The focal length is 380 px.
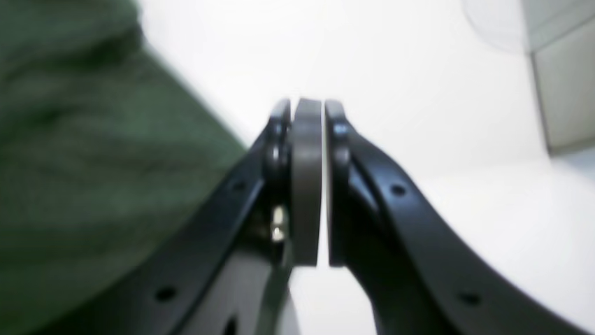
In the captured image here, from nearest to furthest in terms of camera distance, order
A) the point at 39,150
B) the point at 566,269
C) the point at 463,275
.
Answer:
the point at 463,275 → the point at 39,150 → the point at 566,269

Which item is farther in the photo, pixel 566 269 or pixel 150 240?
pixel 566 269

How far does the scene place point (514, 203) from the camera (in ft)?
0.923

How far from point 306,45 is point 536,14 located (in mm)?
203

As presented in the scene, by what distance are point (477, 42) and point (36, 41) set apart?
0.998 feet

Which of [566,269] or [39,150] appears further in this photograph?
[566,269]

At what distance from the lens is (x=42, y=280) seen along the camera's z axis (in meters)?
0.187

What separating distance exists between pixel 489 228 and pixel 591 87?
12.7 centimetres

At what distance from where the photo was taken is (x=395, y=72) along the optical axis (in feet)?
0.909

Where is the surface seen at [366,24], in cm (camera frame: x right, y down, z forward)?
(5.1, -10.5, 27.9)

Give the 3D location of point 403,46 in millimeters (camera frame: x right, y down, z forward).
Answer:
(81, -92, 285)

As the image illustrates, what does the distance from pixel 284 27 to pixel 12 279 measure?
8.09 inches

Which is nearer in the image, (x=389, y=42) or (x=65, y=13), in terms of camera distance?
(x=65, y=13)

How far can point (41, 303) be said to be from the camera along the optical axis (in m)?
0.185

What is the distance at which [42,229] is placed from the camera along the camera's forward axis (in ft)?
0.624

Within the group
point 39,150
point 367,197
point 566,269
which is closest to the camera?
point 367,197

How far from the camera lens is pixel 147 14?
231 mm

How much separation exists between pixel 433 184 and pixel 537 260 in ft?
0.331

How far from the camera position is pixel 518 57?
31.7cm

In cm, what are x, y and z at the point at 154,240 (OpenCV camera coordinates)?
(-7.4, 3.8, 20.3)

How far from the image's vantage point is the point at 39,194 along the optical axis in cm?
19.2

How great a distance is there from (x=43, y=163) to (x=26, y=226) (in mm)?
31

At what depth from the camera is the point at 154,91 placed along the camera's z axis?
218 mm
